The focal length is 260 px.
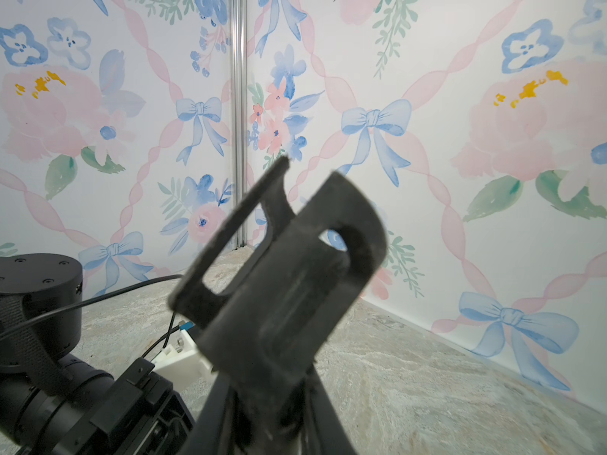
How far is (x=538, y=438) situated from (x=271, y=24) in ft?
2.870

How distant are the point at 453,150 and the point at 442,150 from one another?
16mm

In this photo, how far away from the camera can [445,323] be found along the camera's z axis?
55.0 cm

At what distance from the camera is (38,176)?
16.35 inches

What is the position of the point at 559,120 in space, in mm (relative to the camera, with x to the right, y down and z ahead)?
(355, -141, 410)

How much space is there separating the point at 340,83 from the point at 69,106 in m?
0.547

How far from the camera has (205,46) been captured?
63.0cm

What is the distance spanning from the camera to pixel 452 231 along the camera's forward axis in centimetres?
51.2

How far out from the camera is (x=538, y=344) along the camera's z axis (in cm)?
47.5

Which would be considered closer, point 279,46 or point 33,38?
point 33,38

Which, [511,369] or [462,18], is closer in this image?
[462,18]

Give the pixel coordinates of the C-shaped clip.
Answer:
(277, 275)

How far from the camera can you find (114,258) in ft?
1.830

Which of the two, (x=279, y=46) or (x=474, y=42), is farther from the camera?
(x=279, y=46)

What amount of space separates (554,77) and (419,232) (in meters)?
0.273

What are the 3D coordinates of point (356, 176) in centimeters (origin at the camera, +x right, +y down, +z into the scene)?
(11.3, -10.8, 59.8)

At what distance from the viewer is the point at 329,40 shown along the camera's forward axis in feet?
1.856

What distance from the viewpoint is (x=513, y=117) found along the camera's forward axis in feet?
1.423
